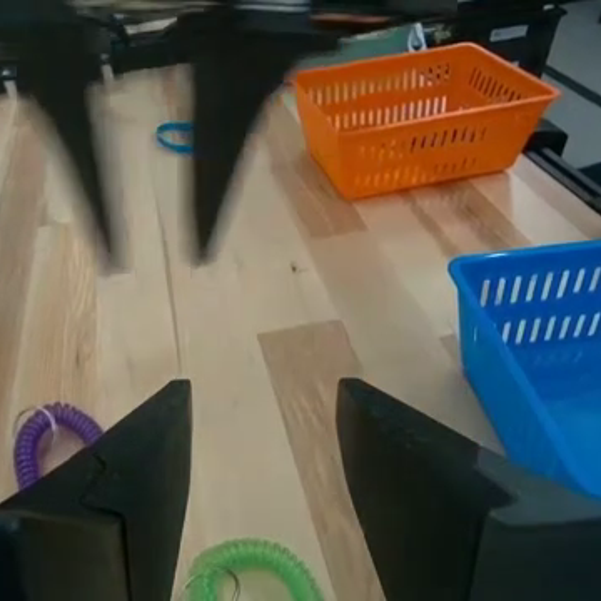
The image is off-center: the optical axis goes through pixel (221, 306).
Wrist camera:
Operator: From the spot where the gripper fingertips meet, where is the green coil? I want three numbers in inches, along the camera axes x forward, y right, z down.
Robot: [3.7, -0.1, 3.0]
